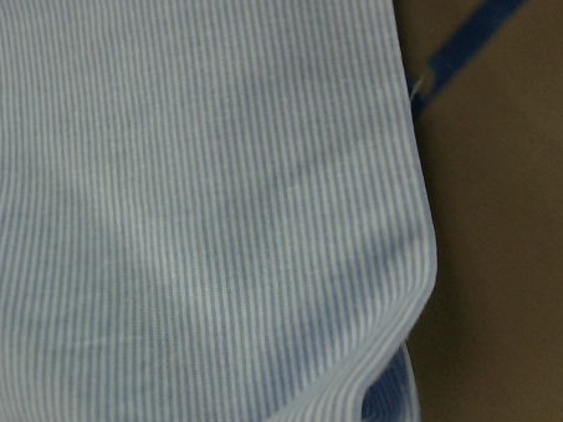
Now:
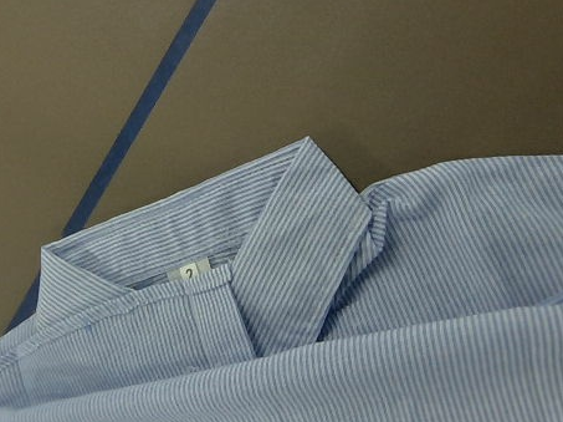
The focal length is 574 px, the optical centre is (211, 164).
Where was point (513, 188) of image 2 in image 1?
out of view
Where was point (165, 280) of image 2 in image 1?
out of view
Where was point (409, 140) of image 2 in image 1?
out of view
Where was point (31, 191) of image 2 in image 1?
out of view
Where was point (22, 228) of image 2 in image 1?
out of view
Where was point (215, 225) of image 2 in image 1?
out of view
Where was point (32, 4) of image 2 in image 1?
out of view
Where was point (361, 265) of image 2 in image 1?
out of view
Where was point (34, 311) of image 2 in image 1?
out of view
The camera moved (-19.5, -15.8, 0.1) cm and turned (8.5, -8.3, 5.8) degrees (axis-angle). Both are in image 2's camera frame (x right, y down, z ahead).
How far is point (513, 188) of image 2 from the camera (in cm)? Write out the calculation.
Match in image 1: out of view, so can't triangulate
Depth: about 24.7 cm
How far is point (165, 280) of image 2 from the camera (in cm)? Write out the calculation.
Match in image 1: out of view, so can't triangulate
Depth: about 30.2 cm
